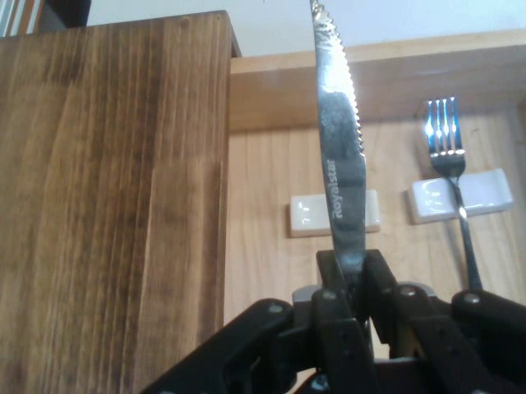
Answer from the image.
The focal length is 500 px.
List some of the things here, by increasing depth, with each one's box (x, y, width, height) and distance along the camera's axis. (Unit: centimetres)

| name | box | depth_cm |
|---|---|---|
| silver fork | [424, 97, 58, 193] | 41.2 |
| light wooden drawer | [224, 30, 302, 293] | 45.4 |

